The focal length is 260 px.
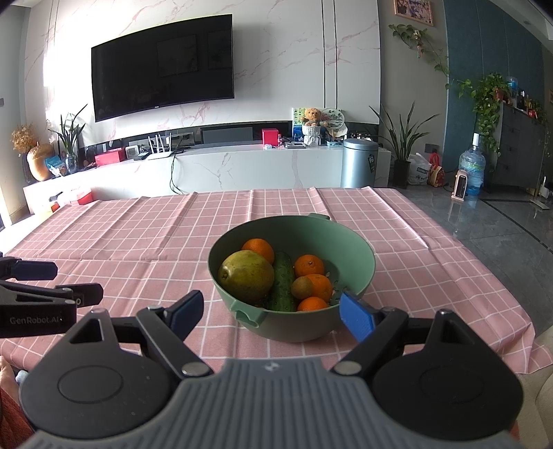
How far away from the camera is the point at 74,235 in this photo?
0.512 meters

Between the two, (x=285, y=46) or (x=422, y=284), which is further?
(x=285, y=46)

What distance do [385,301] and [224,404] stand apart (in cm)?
32.7

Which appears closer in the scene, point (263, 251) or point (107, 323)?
point (107, 323)

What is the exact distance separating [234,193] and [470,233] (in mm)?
1442

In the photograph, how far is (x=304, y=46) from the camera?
62.27 inches

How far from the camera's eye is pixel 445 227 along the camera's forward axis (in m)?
1.340

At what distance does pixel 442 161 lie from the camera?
2.061 meters

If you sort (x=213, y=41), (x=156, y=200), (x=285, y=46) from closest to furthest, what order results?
1. (x=156, y=200)
2. (x=213, y=41)
3. (x=285, y=46)

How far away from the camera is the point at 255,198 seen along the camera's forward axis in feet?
2.170

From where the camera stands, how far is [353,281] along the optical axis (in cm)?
32.0

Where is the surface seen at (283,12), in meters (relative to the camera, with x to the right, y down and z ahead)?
(0.081, -1.658, 1.422)

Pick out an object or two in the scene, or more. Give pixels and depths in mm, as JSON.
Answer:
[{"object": "green bowl", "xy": [360, 241], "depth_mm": 314}, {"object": "pink checked tablecloth", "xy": [139, 238], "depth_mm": 490}, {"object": "large yellow-green pear", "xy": [246, 275], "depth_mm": 270}, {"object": "cucumber", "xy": [283, 282], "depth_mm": 312}, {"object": "kiwi", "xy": [301, 287], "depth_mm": 287}]

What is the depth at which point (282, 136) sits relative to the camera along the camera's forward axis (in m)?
1.961

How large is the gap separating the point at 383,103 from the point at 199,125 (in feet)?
4.961

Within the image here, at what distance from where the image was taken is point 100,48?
1301mm

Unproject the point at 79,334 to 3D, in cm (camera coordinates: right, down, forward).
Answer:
(-6.3, 3.3, 6.2)

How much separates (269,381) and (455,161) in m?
2.811
